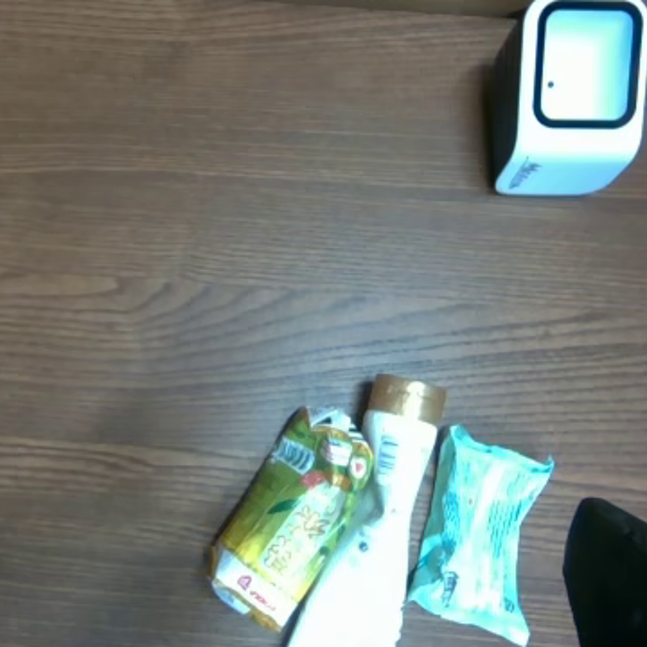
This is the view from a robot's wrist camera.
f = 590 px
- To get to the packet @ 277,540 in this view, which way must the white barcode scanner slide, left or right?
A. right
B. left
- B.
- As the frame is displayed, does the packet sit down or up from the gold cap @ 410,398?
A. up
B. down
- B.
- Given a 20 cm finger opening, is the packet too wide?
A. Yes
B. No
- B.
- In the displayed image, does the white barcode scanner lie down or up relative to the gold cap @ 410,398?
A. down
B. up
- B.
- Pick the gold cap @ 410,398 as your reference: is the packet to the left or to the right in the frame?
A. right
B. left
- B.
